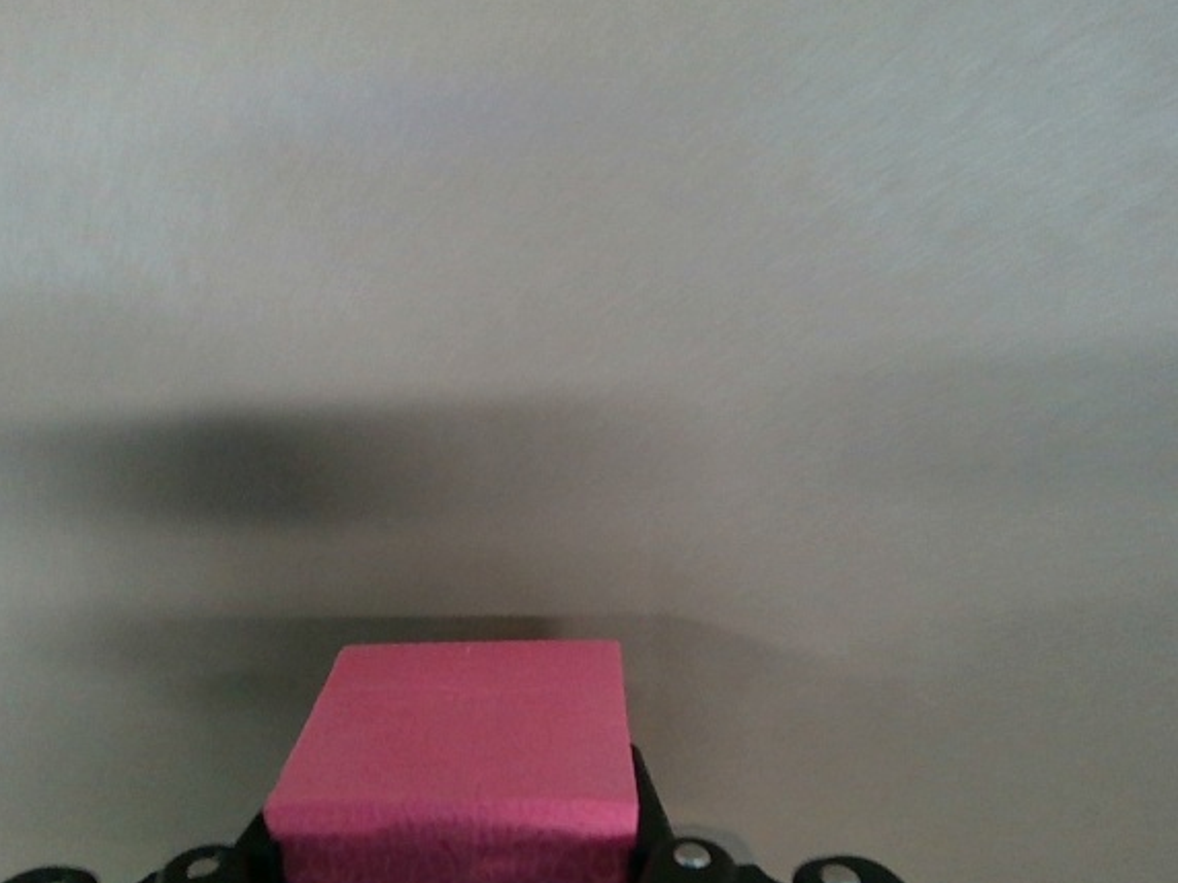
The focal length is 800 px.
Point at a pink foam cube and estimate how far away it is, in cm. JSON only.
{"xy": [452, 805], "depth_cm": 11.7}
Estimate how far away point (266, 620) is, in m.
0.224
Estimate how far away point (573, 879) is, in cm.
11.8
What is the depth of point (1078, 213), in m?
0.163
